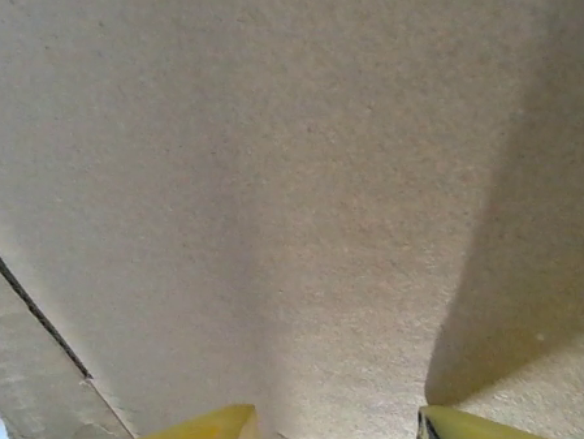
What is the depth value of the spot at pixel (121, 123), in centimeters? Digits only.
9.7

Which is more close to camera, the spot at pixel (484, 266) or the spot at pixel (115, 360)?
spot at pixel (484, 266)

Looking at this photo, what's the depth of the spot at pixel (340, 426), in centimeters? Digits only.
11.5

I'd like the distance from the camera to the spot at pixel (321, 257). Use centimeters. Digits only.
8.6

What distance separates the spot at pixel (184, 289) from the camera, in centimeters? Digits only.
11.7

